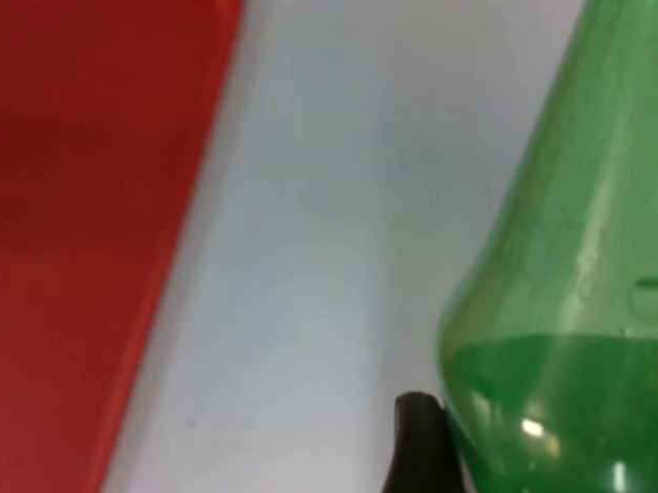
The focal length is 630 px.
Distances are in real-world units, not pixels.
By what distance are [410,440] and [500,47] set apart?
0.231 meters

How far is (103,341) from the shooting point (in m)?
0.291

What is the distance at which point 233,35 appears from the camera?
283 mm

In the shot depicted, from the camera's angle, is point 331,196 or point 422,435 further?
point 331,196

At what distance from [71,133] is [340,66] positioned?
0.412 feet

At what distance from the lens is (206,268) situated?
292mm

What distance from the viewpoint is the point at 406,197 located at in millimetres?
287

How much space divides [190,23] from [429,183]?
12.8 cm

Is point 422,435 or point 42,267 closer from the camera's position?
point 422,435

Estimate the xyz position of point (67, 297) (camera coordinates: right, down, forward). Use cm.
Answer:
(-12.0, 2.4, 29.2)

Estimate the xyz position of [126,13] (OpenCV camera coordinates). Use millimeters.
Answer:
(-90, -104, 290)

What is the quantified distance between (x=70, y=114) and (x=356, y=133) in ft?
0.426

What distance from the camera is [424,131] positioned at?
287 mm

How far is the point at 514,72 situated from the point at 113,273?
201 mm

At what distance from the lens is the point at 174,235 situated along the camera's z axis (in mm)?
289

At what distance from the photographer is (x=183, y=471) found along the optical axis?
292mm

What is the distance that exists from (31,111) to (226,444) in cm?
17.7

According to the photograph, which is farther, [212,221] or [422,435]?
[212,221]

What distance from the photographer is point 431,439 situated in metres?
0.095

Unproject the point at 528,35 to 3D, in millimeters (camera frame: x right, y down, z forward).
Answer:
(87, -92, 284)

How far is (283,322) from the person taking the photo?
0.290 m
